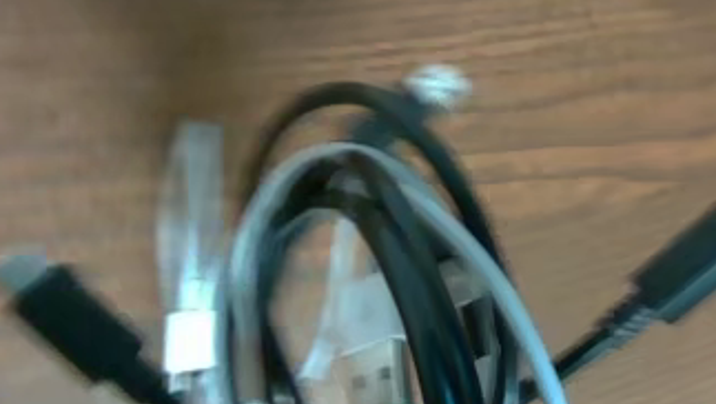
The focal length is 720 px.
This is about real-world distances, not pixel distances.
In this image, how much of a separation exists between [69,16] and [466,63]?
0.16 metres

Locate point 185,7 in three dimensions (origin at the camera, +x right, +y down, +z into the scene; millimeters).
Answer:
(-66, -76, 299)

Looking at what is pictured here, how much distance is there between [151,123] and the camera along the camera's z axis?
293 mm

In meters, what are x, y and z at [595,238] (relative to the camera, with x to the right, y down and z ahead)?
(0.113, 0.017, 0.330)

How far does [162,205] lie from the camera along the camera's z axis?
29.2 cm

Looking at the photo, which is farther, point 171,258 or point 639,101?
point 639,101

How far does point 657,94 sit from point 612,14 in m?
0.04

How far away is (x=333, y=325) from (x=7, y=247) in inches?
4.72

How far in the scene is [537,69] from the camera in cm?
33.0

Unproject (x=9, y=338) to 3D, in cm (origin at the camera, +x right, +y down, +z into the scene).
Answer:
(-12.2, 4.9, 27.8)

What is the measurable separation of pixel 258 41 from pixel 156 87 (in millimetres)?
44

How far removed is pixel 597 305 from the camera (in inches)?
12.89

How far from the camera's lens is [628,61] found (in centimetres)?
34.0

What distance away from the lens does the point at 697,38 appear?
0.35 metres

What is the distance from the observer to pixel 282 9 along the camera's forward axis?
30.7 centimetres

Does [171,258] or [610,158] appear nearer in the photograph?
[171,258]

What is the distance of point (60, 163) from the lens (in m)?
0.29

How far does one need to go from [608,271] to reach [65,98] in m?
0.24

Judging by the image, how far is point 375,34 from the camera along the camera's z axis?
0.32 meters

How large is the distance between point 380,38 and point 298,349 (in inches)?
5.31
